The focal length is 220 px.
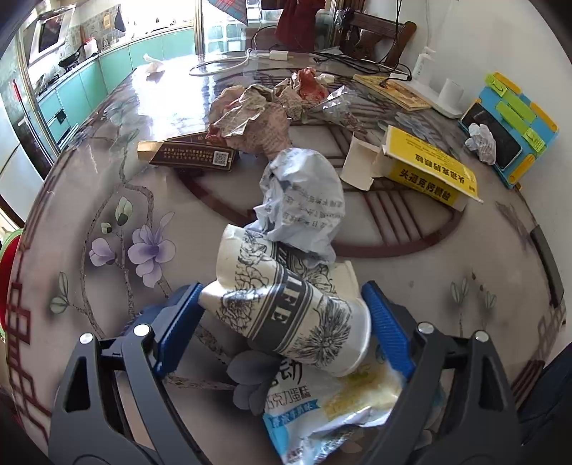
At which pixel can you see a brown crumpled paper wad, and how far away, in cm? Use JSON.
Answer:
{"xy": [250, 118], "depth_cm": 13.6}

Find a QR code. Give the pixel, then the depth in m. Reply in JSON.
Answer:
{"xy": [220, 158], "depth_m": 0.176}

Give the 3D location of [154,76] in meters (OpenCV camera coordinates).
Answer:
(-0.309, -0.352, 0.363)

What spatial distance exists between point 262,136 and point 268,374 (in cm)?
16.4

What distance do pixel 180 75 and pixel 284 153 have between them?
414mm

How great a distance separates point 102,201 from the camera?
16.3 centimetres

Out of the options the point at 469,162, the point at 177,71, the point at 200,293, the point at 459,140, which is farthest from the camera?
the point at 177,71

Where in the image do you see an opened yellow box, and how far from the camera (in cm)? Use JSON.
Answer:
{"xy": [429, 172], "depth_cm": 15.7}

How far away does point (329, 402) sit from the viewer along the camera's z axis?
9.3 centimetres

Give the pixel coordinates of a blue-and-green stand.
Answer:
(511, 125)

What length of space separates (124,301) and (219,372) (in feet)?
0.274

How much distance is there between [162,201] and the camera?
0.554 ft

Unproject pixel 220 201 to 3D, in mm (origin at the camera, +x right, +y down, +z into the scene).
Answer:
(-52, -19, 174)

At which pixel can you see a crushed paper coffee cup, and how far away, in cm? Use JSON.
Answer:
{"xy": [286, 308], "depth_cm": 8.9}

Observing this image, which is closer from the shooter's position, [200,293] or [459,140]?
[200,293]

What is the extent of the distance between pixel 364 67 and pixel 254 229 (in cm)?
61.9

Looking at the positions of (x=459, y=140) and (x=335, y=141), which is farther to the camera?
(x=459, y=140)

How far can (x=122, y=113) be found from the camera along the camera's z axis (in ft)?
0.858

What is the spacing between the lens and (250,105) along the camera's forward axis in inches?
5.80

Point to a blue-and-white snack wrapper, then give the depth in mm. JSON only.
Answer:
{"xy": [322, 411], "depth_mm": 89}

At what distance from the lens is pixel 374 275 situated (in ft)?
0.490

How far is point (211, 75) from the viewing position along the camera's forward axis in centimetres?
34.4

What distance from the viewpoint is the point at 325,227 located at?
0.392ft
